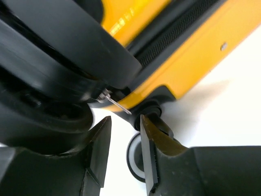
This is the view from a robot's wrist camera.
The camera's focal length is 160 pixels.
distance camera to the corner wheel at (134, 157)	17.9 cm
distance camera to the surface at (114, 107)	17.5 cm
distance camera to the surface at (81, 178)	6.5 cm
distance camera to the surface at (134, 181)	21.4 cm
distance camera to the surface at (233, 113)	18.7 cm
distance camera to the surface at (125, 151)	24.1 cm
